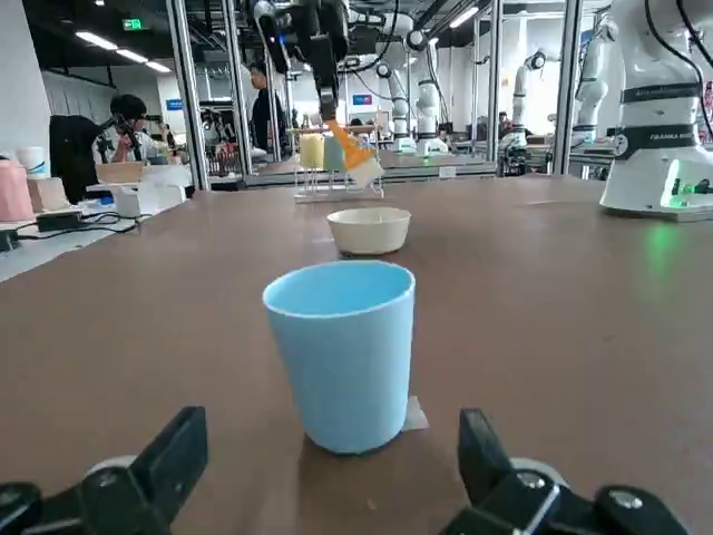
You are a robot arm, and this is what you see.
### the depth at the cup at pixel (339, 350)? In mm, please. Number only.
197

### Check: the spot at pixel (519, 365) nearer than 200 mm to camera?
nope

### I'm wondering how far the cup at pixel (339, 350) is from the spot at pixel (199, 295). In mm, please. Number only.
317

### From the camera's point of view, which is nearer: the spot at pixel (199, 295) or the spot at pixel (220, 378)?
spot at pixel (220, 378)

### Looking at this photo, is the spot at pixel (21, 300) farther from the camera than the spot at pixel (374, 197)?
nope

